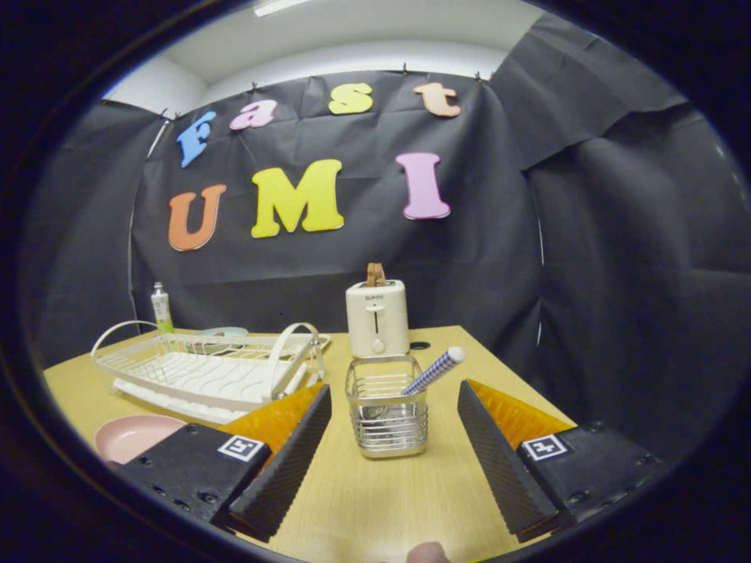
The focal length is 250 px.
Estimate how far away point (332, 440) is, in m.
0.214
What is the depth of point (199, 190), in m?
0.724
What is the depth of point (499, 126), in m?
0.791
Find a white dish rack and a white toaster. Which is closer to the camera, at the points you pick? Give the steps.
White dish rack: pixel (204, 376), depth ≈ 31.7 cm
White toaster: pixel (375, 303), depth ≈ 46.3 cm
Compare the depths: 31.7 < 46.3
Answer: white dish rack
